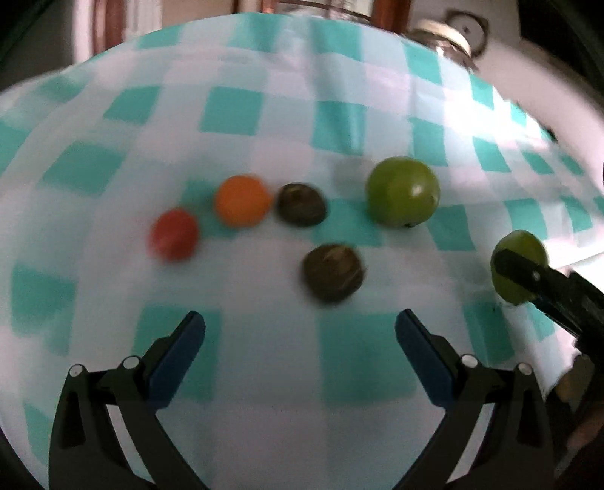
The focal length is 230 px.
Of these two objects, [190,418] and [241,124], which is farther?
[241,124]

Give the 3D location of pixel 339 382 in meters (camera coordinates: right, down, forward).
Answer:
(0.021, 0.073, 0.109)

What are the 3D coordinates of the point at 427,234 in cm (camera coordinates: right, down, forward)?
(11.6, -1.1, 19.0)

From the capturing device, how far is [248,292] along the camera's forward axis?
14.0cm

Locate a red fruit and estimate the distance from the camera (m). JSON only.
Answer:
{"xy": [174, 234], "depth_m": 0.134}

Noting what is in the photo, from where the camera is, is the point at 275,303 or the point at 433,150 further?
the point at 433,150

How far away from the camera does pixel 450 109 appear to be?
20.8cm

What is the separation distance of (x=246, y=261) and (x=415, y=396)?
5.46 inches

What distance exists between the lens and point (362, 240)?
17.8 centimetres

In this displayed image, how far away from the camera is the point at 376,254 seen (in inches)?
6.66

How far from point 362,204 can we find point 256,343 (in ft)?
0.491

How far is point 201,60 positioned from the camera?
17.1cm

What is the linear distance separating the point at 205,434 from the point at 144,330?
0.234ft

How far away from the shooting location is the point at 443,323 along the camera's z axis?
13.4cm

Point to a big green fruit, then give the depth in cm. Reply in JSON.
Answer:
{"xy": [403, 196], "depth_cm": 16.0}

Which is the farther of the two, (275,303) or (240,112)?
(240,112)

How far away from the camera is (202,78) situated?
178mm

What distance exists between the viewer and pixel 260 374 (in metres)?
0.108

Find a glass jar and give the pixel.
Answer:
[446,36]

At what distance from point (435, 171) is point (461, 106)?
0.366ft
